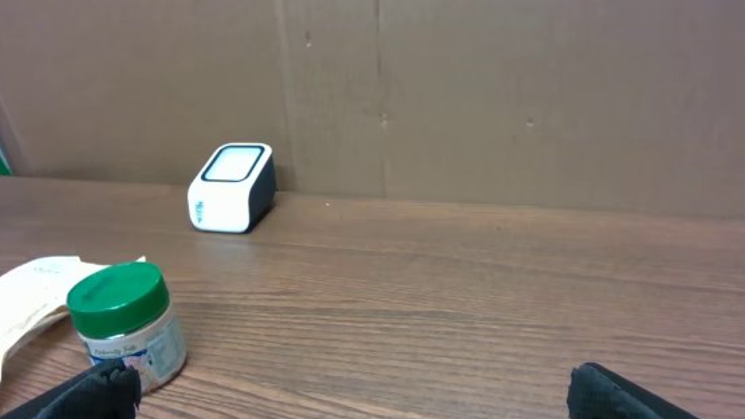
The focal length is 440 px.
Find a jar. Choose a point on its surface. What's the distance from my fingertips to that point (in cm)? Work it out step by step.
Where the fingertips would meet: pixel (361, 384), depth ≈ 9.5 cm
Jar: pixel (122, 312), depth ≈ 29.9 cm
Ahead = object depth - fingertip depth = 29.9 - 9.5 = 20.4 cm
Right of the fingertips ≈ -16.6 cm
Down from the fingertips ≈ 2.6 cm
Distance = √(ahead² + right² + down²) = √(20.4² + (-16.6)² + 2.6²) = 26.4 cm
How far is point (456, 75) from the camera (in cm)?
55.2
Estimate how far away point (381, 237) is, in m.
0.541
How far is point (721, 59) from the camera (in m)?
0.465
